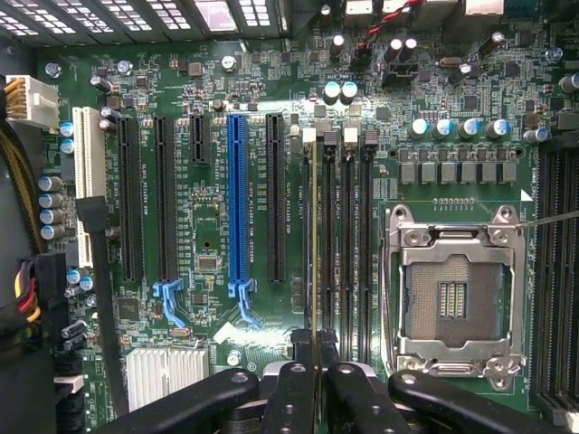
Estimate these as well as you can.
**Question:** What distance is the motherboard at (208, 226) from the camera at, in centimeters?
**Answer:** 20.0

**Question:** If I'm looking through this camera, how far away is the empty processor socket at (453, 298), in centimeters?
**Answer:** 19.3

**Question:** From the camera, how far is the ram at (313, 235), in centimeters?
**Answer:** 18.3

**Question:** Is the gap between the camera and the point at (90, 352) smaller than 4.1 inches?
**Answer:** no

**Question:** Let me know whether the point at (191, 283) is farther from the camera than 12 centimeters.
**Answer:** yes

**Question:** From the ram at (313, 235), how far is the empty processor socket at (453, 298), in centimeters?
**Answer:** 8.5

